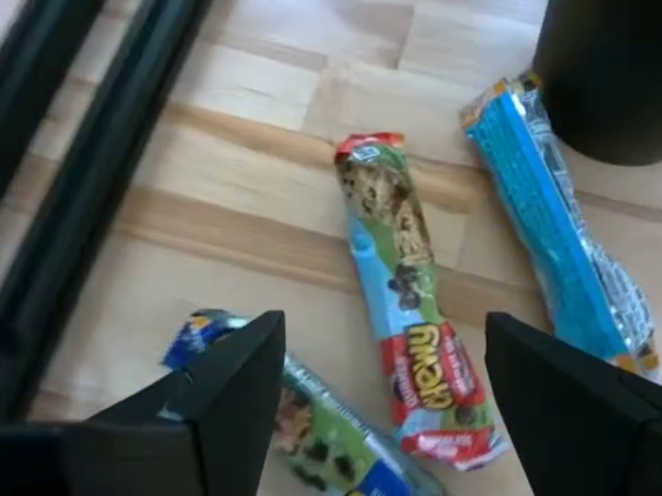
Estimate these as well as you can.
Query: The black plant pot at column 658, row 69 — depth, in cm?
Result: 12.5 centimeters
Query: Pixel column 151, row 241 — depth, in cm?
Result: 19.5 centimeters
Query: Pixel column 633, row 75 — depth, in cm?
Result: 13.4 centimeters
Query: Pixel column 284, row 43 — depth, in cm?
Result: 22.0 centimeters
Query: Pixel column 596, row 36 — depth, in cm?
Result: 13.6 centimeters
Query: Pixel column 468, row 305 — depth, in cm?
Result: 18.0 centimeters
